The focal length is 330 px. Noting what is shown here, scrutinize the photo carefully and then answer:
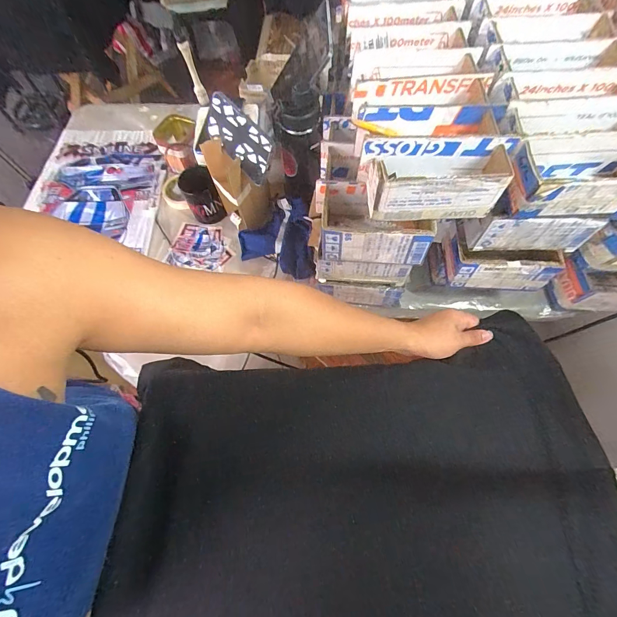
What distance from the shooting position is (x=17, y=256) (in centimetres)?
19.1

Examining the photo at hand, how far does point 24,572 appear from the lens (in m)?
0.24

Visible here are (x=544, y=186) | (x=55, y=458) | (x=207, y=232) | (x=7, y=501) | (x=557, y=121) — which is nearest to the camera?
(x=7, y=501)

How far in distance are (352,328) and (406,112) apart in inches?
11.57

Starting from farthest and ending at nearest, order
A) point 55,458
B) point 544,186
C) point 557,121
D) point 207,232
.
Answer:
point 207,232, point 557,121, point 544,186, point 55,458

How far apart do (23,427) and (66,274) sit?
0.11 metres

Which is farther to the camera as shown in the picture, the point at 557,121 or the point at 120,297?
the point at 557,121

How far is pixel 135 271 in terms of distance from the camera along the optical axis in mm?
263

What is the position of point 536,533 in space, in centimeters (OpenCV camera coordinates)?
(27.4, 27.1, 39.8)

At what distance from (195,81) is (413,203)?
2.232ft

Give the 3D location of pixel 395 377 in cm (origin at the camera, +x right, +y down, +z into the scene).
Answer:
(13.0, 10.3, 49.5)

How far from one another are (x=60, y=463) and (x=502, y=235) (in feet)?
1.90

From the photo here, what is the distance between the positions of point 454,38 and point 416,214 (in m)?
0.33

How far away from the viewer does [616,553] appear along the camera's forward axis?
0.39m

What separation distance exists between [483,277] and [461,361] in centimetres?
16.2

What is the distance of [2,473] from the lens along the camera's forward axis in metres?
0.21

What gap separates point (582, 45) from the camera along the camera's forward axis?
484mm

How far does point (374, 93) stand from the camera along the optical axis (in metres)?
0.47

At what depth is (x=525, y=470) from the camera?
42.4 centimetres

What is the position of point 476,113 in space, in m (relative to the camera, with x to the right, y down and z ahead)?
(0.222, -0.258, 0.438)

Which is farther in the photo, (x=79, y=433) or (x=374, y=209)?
(x=374, y=209)

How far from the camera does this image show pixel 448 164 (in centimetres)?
43.8

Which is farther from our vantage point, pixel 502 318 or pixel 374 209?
pixel 502 318
